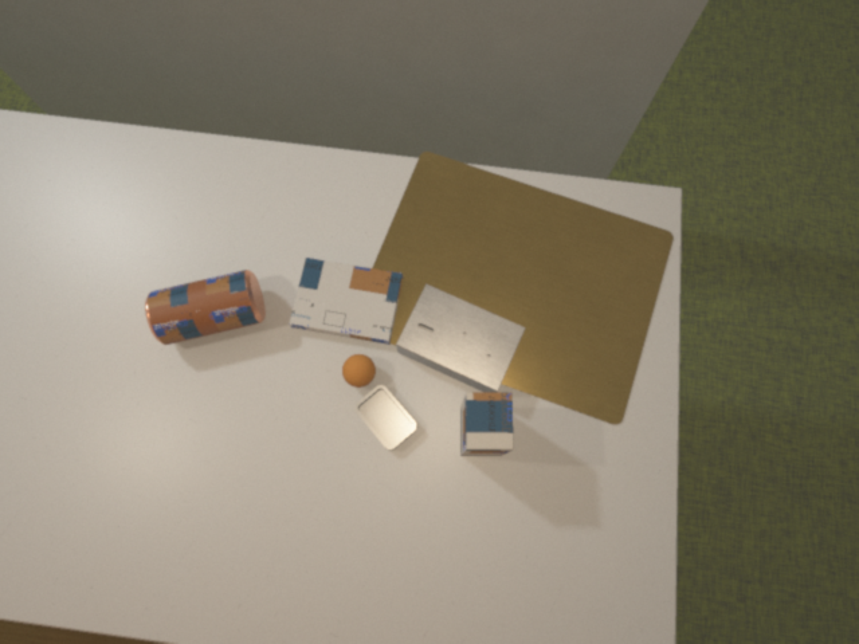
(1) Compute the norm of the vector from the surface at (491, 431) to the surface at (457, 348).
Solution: 12 cm.
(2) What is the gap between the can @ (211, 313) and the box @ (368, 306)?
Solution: 3 cm.
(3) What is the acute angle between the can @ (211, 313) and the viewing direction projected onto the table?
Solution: 75 degrees.
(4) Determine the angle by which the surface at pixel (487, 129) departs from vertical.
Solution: 0 degrees.
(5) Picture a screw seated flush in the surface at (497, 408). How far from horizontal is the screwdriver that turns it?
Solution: 90 degrees.
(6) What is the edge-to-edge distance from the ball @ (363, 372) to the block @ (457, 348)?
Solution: 3 cm.
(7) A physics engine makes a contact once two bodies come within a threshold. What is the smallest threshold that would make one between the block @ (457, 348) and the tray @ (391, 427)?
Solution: 5 cm.
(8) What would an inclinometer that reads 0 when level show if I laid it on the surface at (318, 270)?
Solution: 0 degrees.
